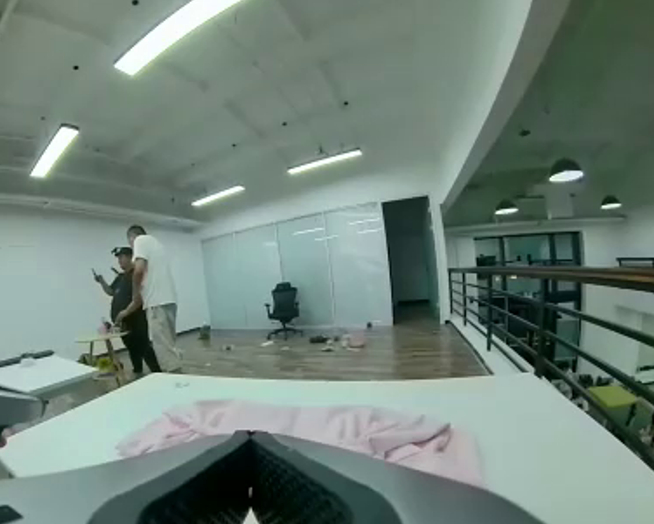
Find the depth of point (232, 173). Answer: About 5.62 m.
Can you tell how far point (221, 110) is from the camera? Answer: About 3.69 m.
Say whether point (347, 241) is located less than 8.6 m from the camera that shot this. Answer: Yes.
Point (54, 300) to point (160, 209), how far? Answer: About 2.90 m.
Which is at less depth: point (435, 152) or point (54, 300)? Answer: Point (54, 300).
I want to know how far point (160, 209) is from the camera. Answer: About 4.92 m.
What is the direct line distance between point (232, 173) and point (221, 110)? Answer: About 2.04 m.
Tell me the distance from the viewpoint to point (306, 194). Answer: About 5.76 m.
